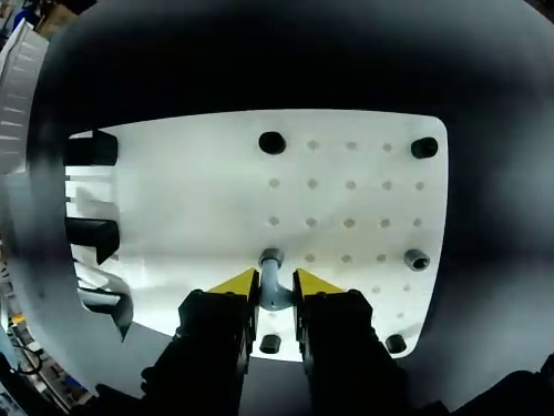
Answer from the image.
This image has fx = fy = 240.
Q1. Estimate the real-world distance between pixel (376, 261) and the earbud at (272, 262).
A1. 2.2 inches.

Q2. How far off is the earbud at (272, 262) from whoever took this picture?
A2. 4.5 inches.

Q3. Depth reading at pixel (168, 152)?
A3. 5.1 inches.

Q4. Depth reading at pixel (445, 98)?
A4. 4.2 inches.

